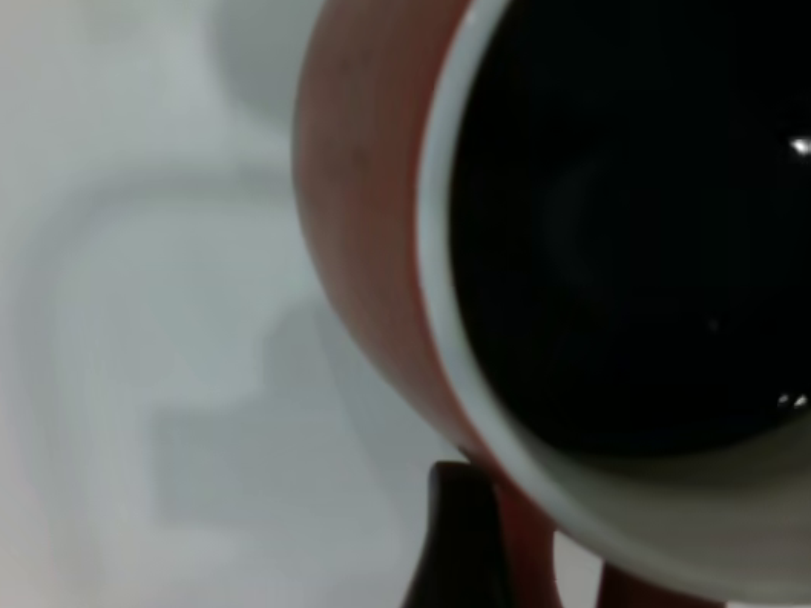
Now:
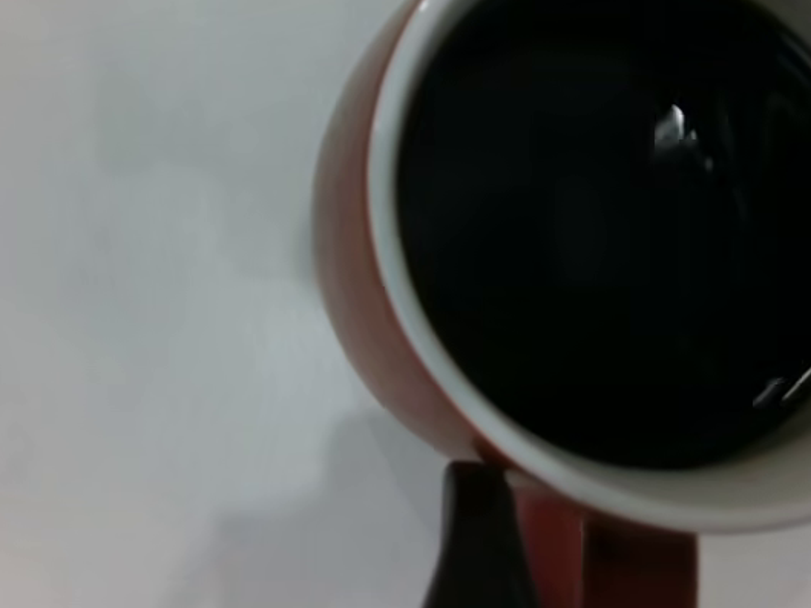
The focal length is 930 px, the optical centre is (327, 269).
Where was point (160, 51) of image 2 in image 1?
out of view
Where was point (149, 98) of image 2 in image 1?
out of view
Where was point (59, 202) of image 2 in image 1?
out of view
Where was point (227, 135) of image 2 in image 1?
out of view
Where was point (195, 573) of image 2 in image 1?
out of view
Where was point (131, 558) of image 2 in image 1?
out of view
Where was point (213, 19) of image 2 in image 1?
out of view
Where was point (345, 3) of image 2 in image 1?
out of view
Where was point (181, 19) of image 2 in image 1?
out of view
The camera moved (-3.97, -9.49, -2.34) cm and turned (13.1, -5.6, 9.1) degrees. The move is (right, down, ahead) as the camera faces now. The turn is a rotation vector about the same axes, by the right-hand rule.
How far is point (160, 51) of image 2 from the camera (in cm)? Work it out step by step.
Same point in image 1: out of view, so can't triangulate
Depth ≈ 21.9 cm
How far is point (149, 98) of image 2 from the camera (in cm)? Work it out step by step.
Same point in image 1: out of view, so can't triangulate
Depth ≈ 21.9 cm
